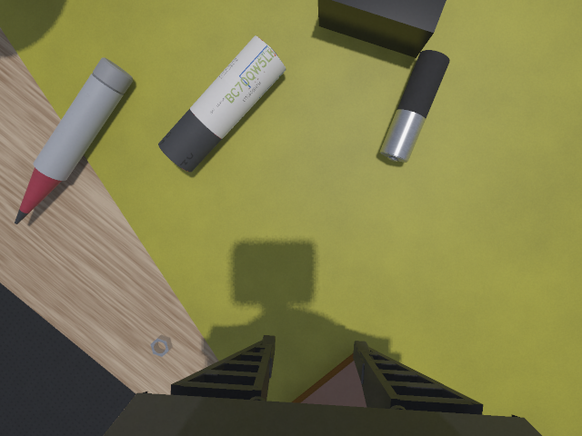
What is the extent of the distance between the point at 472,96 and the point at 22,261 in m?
0.262

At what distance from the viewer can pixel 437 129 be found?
0.580ft

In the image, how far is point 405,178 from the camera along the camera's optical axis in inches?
7.10

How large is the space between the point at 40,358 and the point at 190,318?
1.281m

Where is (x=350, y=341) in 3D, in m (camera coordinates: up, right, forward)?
(-0.066, 0.032, 0.191)

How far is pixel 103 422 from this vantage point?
115.3cm

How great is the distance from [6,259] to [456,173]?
256 millimetres

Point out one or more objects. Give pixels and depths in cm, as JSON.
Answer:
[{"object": "nut", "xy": [157, 349], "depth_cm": 20.2}, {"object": "battery", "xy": [415, 105], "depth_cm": 16.3}, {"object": "marker", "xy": [75, 132], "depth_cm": 17.9}]

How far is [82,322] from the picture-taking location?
0.208 metres

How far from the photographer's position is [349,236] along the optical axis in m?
0.186

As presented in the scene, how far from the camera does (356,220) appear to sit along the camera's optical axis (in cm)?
18.5

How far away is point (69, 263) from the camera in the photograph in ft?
0.673

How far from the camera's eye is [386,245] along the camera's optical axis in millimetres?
184

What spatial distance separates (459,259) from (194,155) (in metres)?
0.143

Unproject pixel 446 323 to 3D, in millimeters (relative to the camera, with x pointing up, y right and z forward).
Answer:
(-55, 81, 185)
